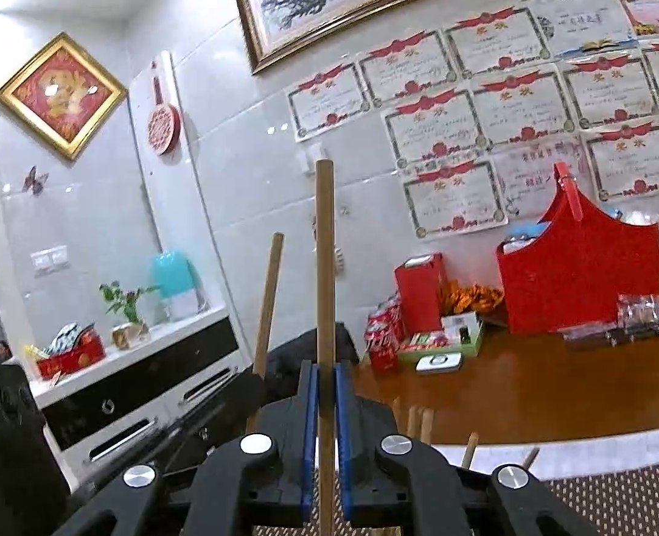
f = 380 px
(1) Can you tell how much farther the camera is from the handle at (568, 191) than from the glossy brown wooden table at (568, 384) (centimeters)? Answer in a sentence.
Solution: With the glossy brown wooden table at (568, 384) set to zero depth, the handle at (568, 191) sits at 12.2 centimeters.
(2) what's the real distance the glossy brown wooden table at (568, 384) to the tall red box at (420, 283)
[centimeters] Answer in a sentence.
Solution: The direct distance between the glossy brown wooden table at (568, 384) and the tall red box at (420, 283) works out to 49.0 centimeters.
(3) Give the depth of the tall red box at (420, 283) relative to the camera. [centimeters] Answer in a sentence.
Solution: Looking through the camera, the tall red box at (420, 283) is about 96.6 centimeters away.
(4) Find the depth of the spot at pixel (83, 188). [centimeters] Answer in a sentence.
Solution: The depth at the spot at pixel (83, 188) is 134.0 centimeters.
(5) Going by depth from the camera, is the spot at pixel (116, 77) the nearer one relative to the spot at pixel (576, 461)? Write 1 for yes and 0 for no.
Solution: 0
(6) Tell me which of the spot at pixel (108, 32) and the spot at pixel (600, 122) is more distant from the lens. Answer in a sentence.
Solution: When the spot at pixel (108, 32) and the spot at pixel (600, 122) are compared by camera distance, the farther is the spot at pixel (108, 32).
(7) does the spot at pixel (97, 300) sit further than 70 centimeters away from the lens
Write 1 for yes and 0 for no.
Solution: 1
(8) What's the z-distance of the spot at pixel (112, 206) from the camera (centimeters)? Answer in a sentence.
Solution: The photo places the spot at pixel (112, 206) at a depth of 145.1 centimeters.
